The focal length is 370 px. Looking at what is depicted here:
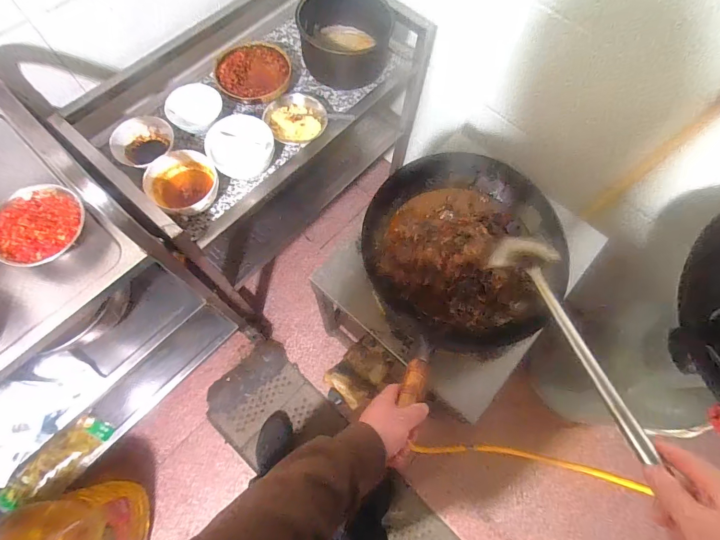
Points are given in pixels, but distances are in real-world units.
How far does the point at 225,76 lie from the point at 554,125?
0.883 m

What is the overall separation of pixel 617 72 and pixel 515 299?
0.643m

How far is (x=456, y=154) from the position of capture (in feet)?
2.532

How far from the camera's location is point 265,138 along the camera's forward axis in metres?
0.845

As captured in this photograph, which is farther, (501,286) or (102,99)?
(102,99)

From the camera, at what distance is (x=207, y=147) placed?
831mm

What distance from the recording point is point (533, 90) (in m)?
1.021

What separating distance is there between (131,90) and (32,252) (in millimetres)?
517

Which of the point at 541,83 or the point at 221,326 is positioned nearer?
the point at 541,83

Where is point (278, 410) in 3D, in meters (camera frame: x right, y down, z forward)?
(-0.282, 0.488, 1.295)

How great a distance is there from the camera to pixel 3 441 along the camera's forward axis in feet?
2.405

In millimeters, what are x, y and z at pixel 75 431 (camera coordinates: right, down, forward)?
(-796, 452, 1039)

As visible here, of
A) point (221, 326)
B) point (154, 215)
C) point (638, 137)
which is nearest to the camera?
point (154, 215)

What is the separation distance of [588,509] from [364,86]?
1.471 meters

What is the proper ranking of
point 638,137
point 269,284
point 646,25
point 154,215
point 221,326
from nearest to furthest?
point 154,215 < point 646,25 < point 638,137 < point 221,326 < point 269,284

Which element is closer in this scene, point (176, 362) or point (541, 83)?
point (541, 83)

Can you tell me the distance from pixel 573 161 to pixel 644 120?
185mm

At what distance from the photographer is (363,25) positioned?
996 millimetres

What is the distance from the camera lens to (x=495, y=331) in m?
0.718

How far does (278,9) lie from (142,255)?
0.871 m

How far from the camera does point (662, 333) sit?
887 millimetres

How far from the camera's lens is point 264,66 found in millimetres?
960

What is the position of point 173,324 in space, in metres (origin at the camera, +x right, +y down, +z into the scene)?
(-0.473, 0.139, 0.942)
